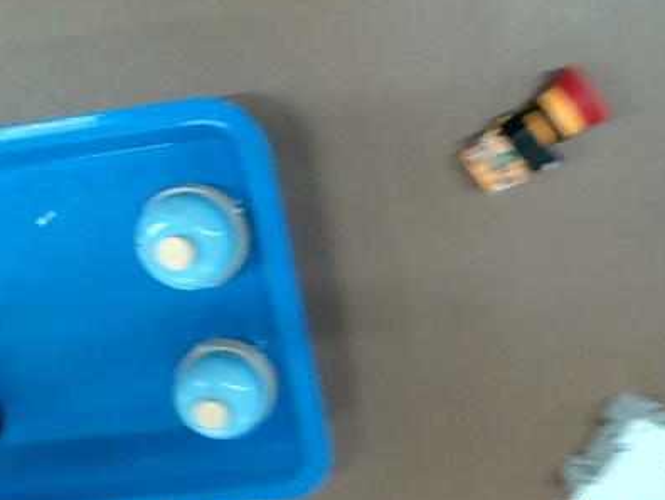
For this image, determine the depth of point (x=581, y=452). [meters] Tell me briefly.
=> 0.430 meters or so.
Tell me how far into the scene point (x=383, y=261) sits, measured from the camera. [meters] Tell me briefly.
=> Looks like 0.410 meters.
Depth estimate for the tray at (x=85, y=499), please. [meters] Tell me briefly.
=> Around 0.470 meters.
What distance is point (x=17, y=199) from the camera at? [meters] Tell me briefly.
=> It's roughly 0.430 meters from the lens.
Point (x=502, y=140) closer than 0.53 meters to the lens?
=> Yep.
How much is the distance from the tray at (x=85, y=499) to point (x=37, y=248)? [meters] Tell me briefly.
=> Just about 0.180 meters.
